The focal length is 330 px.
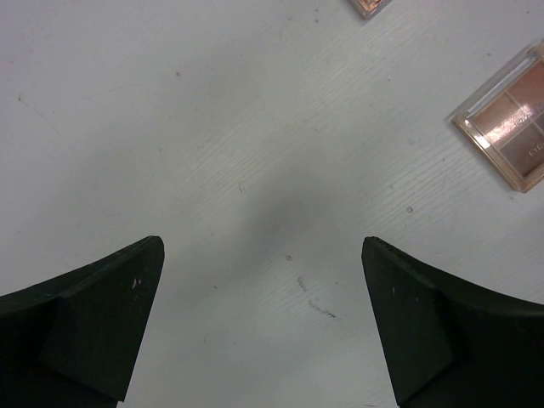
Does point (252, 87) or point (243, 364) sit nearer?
point (252, 87)

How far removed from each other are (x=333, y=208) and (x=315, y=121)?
0.062m

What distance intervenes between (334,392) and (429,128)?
0.209 m

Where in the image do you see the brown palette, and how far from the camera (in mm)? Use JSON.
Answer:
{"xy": [510, 127], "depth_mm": 213}

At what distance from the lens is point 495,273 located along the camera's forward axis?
23.2 cm

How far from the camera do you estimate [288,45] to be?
0.731 ft

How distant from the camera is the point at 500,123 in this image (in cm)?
21.4

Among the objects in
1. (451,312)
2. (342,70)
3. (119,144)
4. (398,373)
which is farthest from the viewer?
(119,144)

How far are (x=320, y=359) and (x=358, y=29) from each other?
0.785ft

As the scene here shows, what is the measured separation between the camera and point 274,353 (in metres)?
0.258

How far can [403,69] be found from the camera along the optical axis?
0.218 meters

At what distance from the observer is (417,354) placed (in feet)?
0.309

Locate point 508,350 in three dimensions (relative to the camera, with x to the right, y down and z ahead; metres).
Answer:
(0.041, 0.025, 0.058)

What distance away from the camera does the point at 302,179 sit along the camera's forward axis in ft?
0.774

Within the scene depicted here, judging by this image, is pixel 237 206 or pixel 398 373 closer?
pixel 398 373

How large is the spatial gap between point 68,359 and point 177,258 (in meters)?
0.173

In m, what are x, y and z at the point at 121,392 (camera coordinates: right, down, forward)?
(-0.052, 0.062, 0.112)

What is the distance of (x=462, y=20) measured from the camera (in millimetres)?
211
